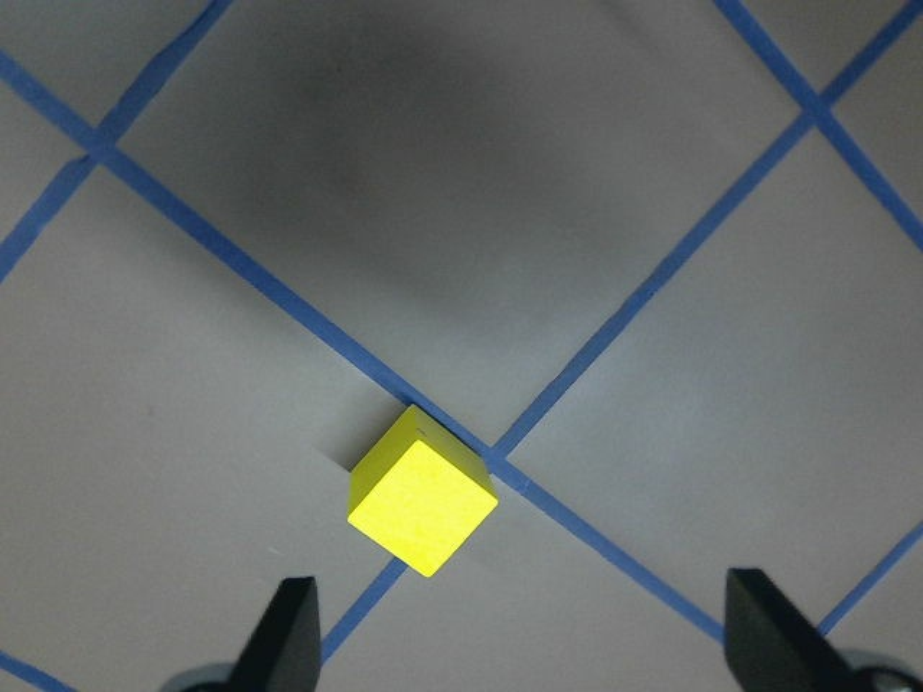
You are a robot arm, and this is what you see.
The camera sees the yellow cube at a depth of 11.6 inches.
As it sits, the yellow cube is 2.0 inches tall.
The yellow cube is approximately 2.5 inches in width.
